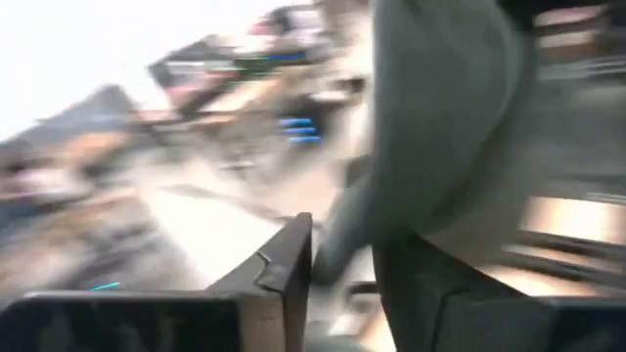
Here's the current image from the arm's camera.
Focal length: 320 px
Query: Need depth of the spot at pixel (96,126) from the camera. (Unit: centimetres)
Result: 296.6 centimetres.
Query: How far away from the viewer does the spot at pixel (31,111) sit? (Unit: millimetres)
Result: 2758 millimetres.
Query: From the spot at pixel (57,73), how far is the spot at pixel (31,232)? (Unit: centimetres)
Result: 143.3 centimetres.
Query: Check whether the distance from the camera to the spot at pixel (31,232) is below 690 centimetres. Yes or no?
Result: Yes.
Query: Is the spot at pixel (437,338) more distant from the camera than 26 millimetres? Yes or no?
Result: Yes.
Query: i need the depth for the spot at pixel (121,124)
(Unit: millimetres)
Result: 3045 millimetres.
